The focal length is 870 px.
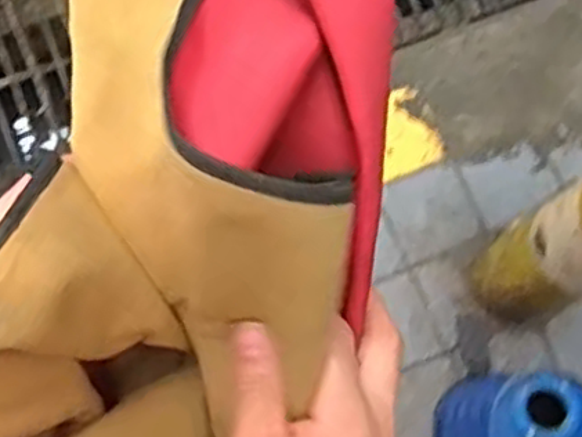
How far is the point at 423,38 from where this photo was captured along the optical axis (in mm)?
1694

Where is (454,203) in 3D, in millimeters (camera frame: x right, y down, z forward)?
(284, -26, 1551)

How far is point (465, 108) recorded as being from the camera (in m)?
1.627

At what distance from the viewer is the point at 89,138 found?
40.0cm

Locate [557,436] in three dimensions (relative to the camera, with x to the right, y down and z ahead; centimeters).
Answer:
(34.2, 28.1, 115.3)

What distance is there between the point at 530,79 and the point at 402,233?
0.388 meters

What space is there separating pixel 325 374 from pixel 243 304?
0.052 m

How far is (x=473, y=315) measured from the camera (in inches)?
59.95

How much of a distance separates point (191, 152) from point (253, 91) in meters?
0.053

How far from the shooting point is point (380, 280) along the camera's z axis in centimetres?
154.0

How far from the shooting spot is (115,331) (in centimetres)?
42.0

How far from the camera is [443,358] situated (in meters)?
1.525

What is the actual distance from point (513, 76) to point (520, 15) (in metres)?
0.139

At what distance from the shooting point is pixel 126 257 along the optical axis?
39.1 centimetres

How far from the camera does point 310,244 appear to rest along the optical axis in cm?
35.5

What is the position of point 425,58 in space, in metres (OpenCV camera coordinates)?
(0.252, -0.303, 1.669)
